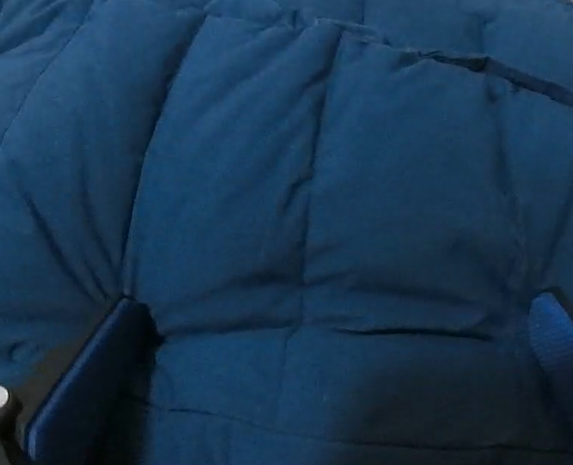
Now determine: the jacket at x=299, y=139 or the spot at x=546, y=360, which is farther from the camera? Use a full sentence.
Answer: Between the jacket at x=299, y=139 and the spot at x=546, y=360, the greater distance from the camera belongs to the jacket at x=299, y=139.
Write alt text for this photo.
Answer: Puffy dark blue quilted fabric fills the view, with two blue gripper fingers at the lower edges.
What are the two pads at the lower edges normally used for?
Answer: Gripping and picking up objects.
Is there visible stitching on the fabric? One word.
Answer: Yes
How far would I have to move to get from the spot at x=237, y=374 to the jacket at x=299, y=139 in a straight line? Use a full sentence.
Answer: From the spot at x=237, y=374 to the jacket at x=299, y=139 it is 5.7 centimetres.
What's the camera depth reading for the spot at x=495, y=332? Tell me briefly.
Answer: The depth of the spot at x=495, y=332 is 9.6 centimetres.
